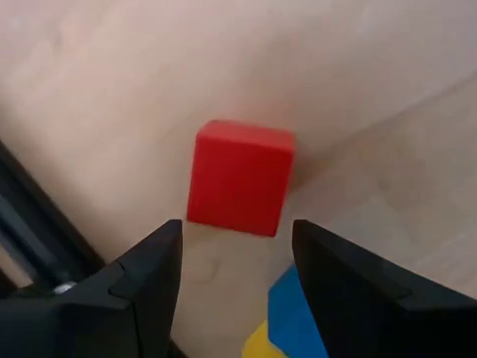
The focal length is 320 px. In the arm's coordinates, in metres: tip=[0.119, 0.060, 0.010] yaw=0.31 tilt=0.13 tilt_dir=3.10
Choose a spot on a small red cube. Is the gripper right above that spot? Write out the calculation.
Small red cube: pixel (241, 177)
Going straight down, the gripper lands at: (237, 211)
Error right in the picture ~ 0.001 m
Error up in the picture ~ 0.024 m
Picture right, in the arm's axes = (cos(yaw), sin(yaw)) = (cos(0.31), sin(0.31)) = (0.952, 0.305)
Picture up, in the arm's axes = (-sin(yaw), cos(yaw)) = (-0.305, 0.952)
Move = error right * picture right + error up * picture up = 0.001 * (0.952, 0.305) + 0.024 * (-0.305, 0.952) = (-0.006, 0.023) m
Target = tip + move = (0.119, 0.060) + (-0.006, 0.023) = (0.113, 0.083) m
Distance to move = sqrt((-0.006)**2 + 0.023**2) = 0.024 m
Lined up (within 0.02 m)? 0.024 >= 0.02, so no
